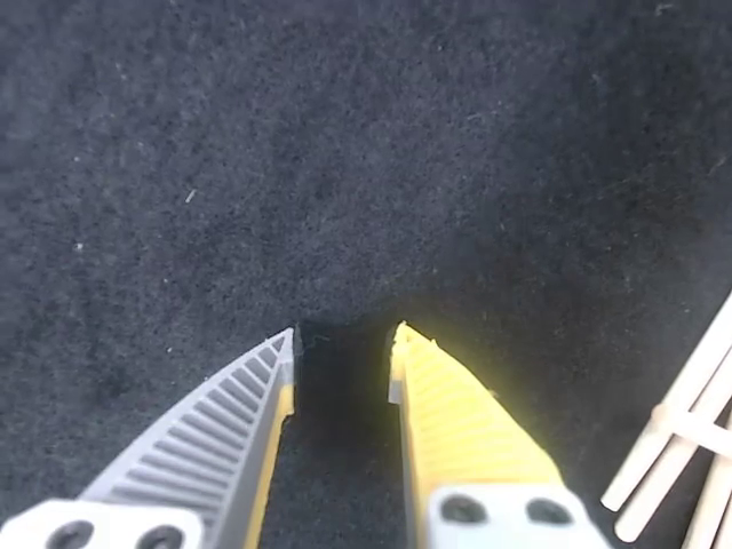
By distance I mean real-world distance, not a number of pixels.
how far away is the point at (196, 209) from the point at (296, 446)

About 63 millimetres.

Looking at this photo, what's the depth of the point at (296, 446)?

About 130 millimetres.

Of the point at (216, 384) and the point at (578, 331), which has the smaller depth?

The point at (216, 384).

I want to know how far the point at (132, 175) is from the camera.

About 111 millimetres.

